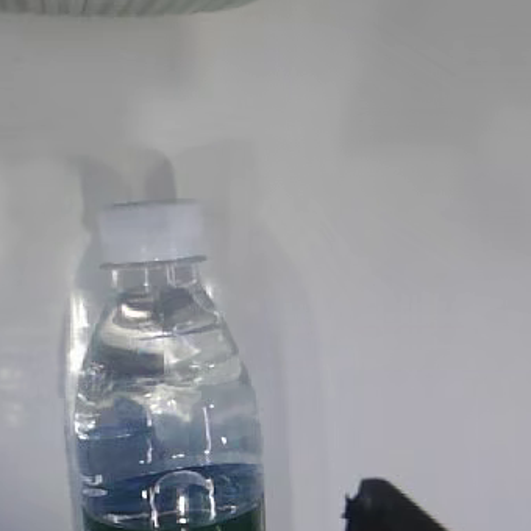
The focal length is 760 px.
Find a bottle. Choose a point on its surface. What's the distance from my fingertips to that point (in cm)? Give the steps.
Where the fingertips would meet: pixel (160, 505), depth: about 12.1 cm
Bottle: pixel (166, 411), depth: about 23.1 cm
Forward = object depth - fingertip depth = 23.1 - 12.1 = 11.0 cm
Right of the fingertips: about 0.1 cm
Down from the fingertips: about -0.5 cm
Straight-line distance = sqrt(forward^2 + right^2 + down^2) = sqrt(11.0^2 + 0.1^2 + (-0.5)^2) = 11.0 cm
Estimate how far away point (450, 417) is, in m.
0.296
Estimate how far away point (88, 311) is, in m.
0.270
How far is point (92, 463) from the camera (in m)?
0.239
